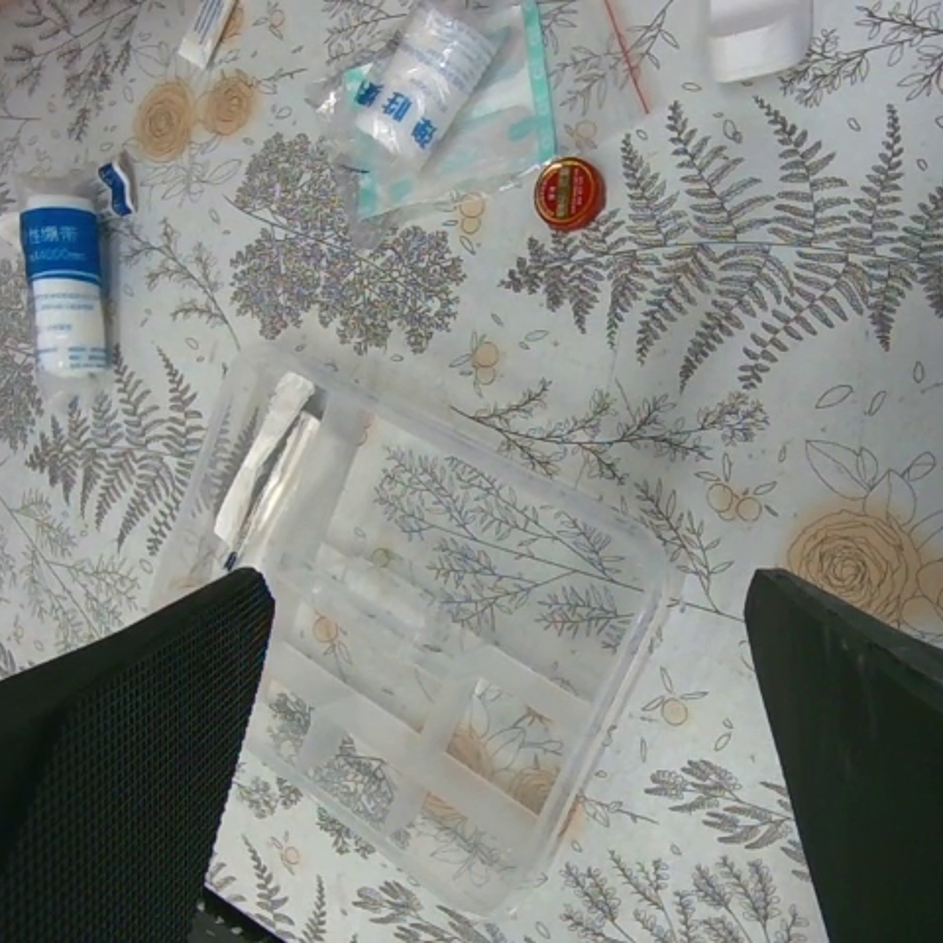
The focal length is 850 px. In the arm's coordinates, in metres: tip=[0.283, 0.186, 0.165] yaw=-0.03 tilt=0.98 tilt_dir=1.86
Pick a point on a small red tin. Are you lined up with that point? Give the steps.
Small red tin: at (570, 193)
Where the gripper would land if it went straight down: (712, 546)
Gap right in the image ≈ -0.048 m
Gap up in the image ≈ 0.130 m
Image right, in the arm's axes = (cos(yaw), sin(yaw)) = (cos(-0.03), sin(-0.03)) = (1.000, -0.030)
Image up, in the arm's axes = (-sin(yaw), cos(yaw)) = (0.030, 1.000)
Move = gap right × image right + gap up × image up = -0.048 × (1.000, -0.030) + 0.130 × (0.030, 1.000) = (-0.044, 0.131) m
Target = tip + move = (0.283, 0.186) + (-0.044, 0.131) = (0.239, 0.317) m
Length of the move = √((-0.044)² + 0.131²) = 0.138 m
Lined up (within 0.02 m)? 0.138 ≥ 0.02, so no
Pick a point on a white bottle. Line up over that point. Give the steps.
White bottle: at (63, 276)
Where the gripper would land if it went straight down: (712, 546)
Gap right in the image ≈ -0.292 m
Gap up in the image ≈ 0.125 m
Image right, in the arm's axes = (cos(yaw), sin(yaw)) = (cos(-0.03), sin(-0.03)) = (1.000, -0.030)
Image up, in the arm's axes = (-sin(yaw), cos(yaw)) = (0.030, 1.000)
Move = gap right × image right + gap up × image up = -0.292 × (1.000, -0.030) + 0.125 × (0.030, 1.000) = (-0.288, 0.134) m
Target = tip + move = (0.283, 0.186) + (-0.288, 0.134) = (-0.005, 0.320) m
Length of the move = √((-0.288)² + 0.134²) = 0.318 m
Lined up already (within 0.02 m)? 0.318 ≥ 0.02, so no
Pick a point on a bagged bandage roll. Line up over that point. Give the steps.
Bagged bandage roll: at (439, 89)
Where the gripper would land if it went straight down: (712, 546)
Gap right in the image ≈ -0.088 m
Gap up in the image ≈ 0.167 m
Image right, in the arm's axes = (cos(yaw), sin(yaw)) = (cos(-0.03), sin(-0.03)) = (1.000, -0.030)
Image up, in the arm's axes = (-sin(yaw), cos(yaw)) = (0.030, 1.000)
Move = gap right × image right + gap up × image up = -0.088 × (1.000, -0.030) + 0.167 × (0.030, 1.000) = (-0.083, 0.170) m
Target = tip + move = (0.283, 0.186) + (-0.083, 0.170) = (0.200, 0.356) m
Length of the move = √((-0.083)² + 0.170²) = 0.189 m
Lined up already (within 0.02 m)? 0.189 ≥ 0.02, so no
